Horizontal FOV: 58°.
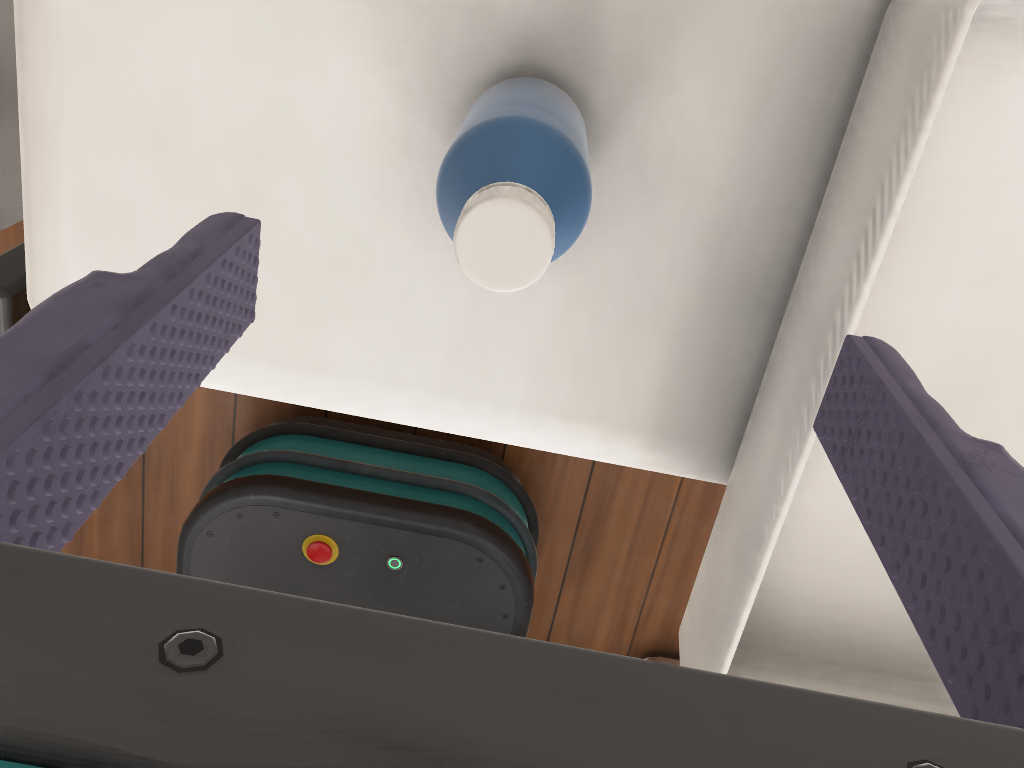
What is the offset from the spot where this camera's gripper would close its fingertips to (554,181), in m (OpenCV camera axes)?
(0.003, -0.040, 0.034)

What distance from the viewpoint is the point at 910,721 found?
7.9 centimetres

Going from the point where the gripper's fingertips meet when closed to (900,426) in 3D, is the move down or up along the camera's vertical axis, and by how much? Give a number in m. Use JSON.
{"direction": "down", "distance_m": 0.021}

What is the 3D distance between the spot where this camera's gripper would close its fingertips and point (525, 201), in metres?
0.030

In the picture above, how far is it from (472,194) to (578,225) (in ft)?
0.111

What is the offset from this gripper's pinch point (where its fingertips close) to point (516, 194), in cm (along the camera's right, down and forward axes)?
(-0.7, -3.1, 0.9)

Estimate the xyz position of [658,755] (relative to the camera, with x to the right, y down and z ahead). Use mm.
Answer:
(11, 28, 70)

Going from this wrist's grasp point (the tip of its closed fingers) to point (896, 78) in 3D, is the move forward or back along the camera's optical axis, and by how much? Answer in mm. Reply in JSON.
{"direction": "forward", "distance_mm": 72}

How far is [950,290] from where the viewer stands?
34.8 centimetres

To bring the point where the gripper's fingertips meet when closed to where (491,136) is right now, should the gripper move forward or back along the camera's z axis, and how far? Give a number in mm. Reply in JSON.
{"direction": "forward", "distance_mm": 38}

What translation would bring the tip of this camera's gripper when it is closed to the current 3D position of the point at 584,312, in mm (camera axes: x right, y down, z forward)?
(21, -15, 155)

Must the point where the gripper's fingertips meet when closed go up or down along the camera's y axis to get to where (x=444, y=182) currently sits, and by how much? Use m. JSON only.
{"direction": "up", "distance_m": 0.042}

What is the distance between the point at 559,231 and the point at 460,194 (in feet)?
0.091

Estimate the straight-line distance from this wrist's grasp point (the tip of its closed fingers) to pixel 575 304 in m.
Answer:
0.156

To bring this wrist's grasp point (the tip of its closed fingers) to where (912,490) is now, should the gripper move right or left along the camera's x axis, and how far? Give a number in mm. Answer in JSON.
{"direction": "right", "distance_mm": 61}

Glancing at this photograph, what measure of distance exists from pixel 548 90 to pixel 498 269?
11.0 centimetres

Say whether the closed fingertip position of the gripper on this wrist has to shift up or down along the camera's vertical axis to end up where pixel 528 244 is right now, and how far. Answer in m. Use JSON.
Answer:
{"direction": "up", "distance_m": 0.020}

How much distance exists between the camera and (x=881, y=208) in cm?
26.8

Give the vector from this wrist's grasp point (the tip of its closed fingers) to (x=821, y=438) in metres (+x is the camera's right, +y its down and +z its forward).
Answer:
(0.061, 0.025, -0.001)

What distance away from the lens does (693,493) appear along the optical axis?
146.3 cm
